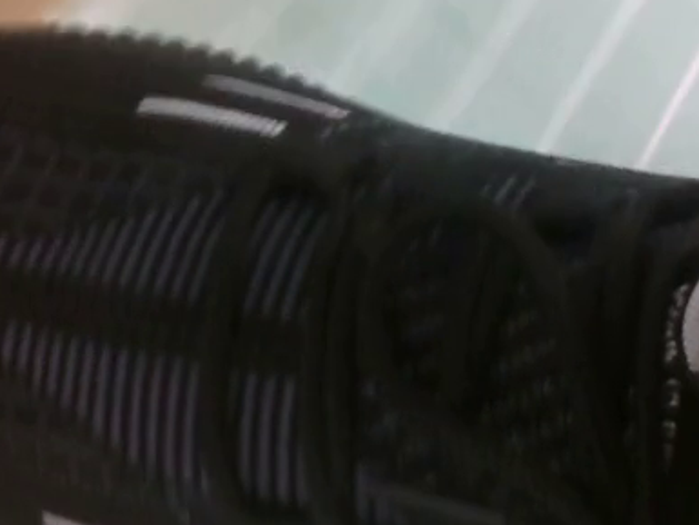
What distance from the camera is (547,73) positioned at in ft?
1.268

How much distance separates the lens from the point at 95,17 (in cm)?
33.6

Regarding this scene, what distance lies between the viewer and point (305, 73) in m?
0.356

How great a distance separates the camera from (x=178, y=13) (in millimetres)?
346

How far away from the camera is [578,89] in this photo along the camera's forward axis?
0.389 meters

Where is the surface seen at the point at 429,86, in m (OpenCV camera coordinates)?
(0.027, -0.060, 0.373)

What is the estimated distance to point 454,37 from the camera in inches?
14.88

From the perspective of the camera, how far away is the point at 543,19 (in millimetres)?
390

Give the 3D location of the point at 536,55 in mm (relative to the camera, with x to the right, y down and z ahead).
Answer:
(66, -73, 386)

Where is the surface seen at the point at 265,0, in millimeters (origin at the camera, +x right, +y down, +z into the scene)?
(-27, -86, 358)

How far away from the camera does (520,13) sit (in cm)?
38.7

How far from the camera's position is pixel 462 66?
0.377 meters
